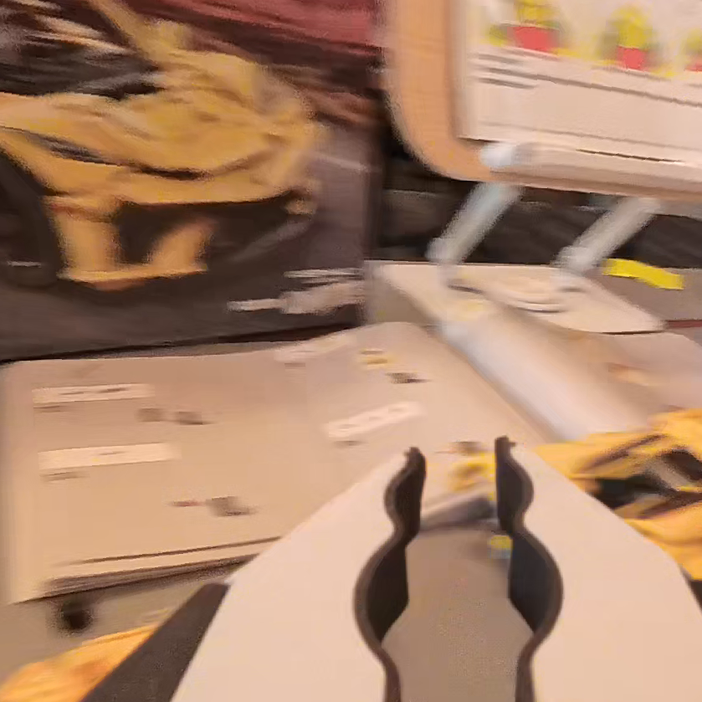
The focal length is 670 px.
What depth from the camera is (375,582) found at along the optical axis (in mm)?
92

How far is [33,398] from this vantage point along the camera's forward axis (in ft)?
1.243

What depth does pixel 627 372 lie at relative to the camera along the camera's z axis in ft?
1.571

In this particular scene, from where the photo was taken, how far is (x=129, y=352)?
0.449 meters

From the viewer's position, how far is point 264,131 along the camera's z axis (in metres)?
0.452

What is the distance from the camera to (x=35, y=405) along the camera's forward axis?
14.71 inches

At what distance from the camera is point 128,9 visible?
1.320 ft
